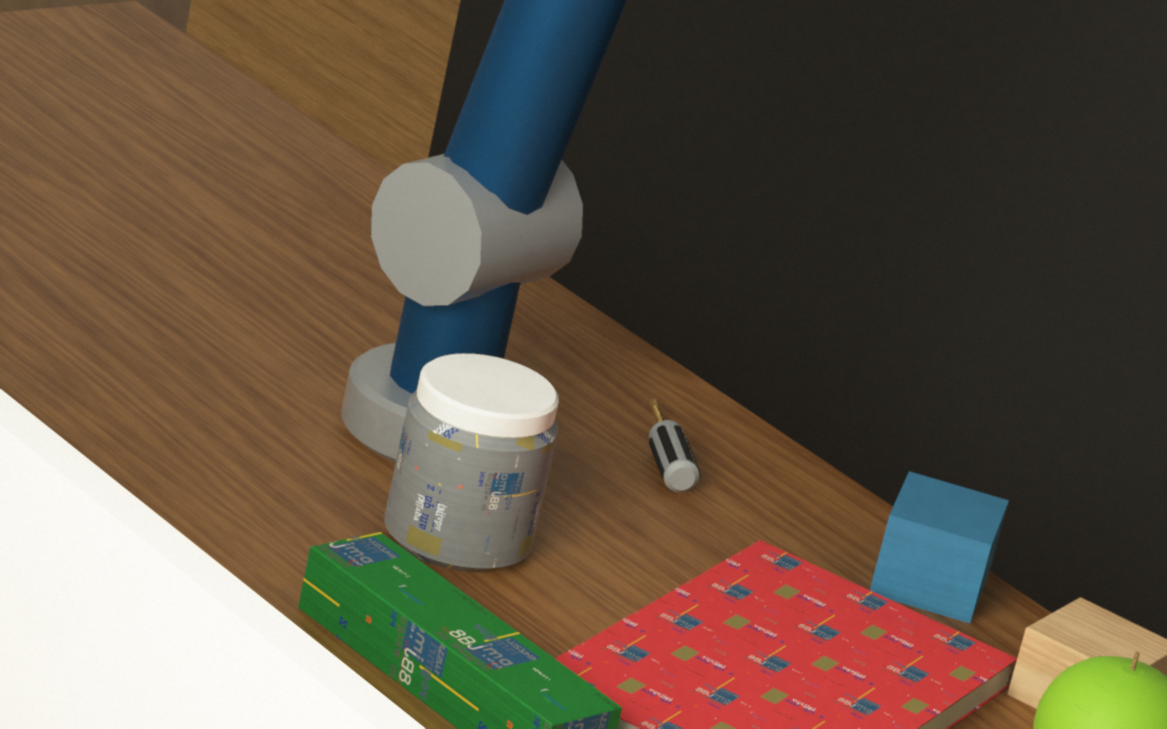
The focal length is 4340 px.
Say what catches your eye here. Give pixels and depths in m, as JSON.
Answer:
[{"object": "screwdriver", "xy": [672, 453], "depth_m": 2.519}, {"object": "block", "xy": [938, 547], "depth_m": 2.433}]

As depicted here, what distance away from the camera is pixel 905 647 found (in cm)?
236.0

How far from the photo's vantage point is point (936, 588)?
2442mm

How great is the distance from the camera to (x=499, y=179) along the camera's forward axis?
7.940 ft

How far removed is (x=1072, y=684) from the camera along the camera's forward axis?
7.388ft

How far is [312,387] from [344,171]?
1.133ft

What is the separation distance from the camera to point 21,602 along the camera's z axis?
196.0 centimetres

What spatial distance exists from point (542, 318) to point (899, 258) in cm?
36.6

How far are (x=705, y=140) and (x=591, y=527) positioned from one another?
708 mm

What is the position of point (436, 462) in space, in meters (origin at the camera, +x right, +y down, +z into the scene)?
(-0.080, 0.053, 2.347)

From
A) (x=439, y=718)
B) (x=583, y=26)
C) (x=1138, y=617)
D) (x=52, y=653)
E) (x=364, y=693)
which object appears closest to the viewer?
(x=364, y=693)

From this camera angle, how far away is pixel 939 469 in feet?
9.768

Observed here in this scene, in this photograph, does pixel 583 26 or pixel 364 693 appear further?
pixel 583 26

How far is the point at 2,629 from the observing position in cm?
197.4

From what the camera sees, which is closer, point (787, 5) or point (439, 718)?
point (439, 718)

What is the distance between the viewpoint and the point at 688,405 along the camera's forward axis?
2637 mm

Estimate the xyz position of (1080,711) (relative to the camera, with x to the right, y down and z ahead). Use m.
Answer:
(0.257, 0.179, 2.239)

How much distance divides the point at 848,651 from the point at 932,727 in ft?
0.225
